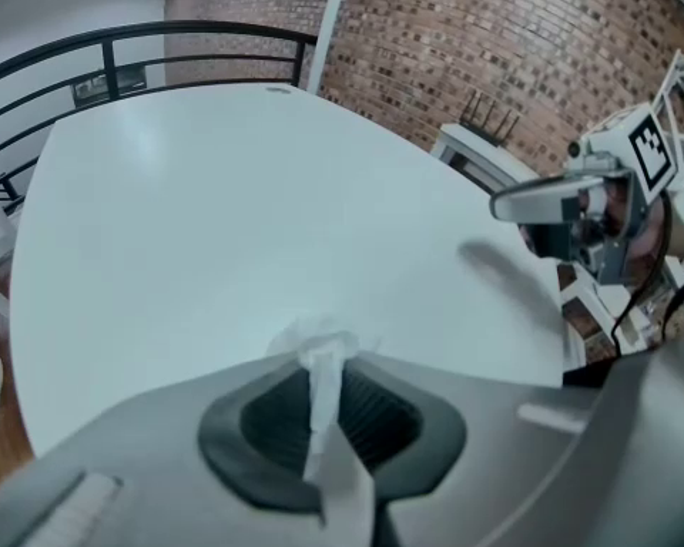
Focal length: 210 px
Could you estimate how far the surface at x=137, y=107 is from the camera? Around 20.4 cm.
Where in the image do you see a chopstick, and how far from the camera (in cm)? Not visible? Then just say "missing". missing
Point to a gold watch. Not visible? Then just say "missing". missing
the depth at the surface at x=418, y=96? Around 113.3 cm.
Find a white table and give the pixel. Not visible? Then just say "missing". x=207, y=225
